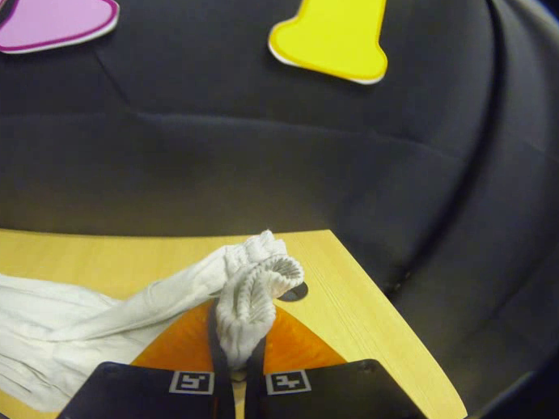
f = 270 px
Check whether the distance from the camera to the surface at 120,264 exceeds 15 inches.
no

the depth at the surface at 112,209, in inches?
11.6 inches

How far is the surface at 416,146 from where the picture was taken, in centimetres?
37.4 centimetres

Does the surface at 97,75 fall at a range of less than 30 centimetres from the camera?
yes

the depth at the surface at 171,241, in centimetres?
35.9 centimetres

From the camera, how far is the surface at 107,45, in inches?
6.1 inches

